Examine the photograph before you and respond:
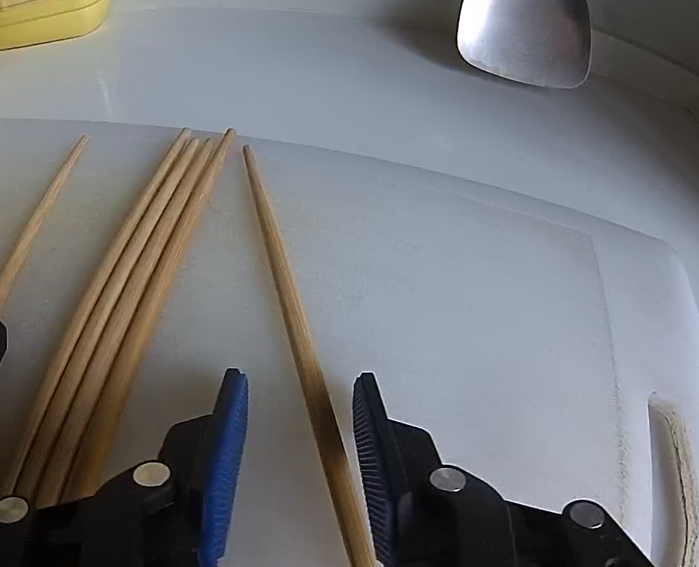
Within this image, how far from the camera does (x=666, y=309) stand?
0.169m

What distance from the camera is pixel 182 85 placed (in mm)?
245

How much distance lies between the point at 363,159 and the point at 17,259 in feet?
0.496

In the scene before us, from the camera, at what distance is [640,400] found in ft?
0.466

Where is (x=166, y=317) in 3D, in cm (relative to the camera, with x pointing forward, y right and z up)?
(14.0, -5.8, -1.1)

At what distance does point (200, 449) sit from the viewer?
8.4 centimetres

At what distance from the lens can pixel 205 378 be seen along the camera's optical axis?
13.0 cm

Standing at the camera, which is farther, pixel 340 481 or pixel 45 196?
pixel 45 196

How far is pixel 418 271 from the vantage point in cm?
16.4

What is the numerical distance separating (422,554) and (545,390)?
0.090m

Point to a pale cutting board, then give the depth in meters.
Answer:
[448,298], 0.158 meters

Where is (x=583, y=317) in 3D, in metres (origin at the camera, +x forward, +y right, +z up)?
(0.160, 0.089, -0.013)

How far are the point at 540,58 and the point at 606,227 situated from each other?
0.143 meters

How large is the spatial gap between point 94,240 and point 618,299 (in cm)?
20.8

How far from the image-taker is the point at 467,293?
0.160 m

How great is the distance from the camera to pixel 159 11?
0.325 m

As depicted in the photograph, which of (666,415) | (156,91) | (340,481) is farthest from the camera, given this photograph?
(156,91)

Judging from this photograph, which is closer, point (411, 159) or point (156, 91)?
point (411, 159)
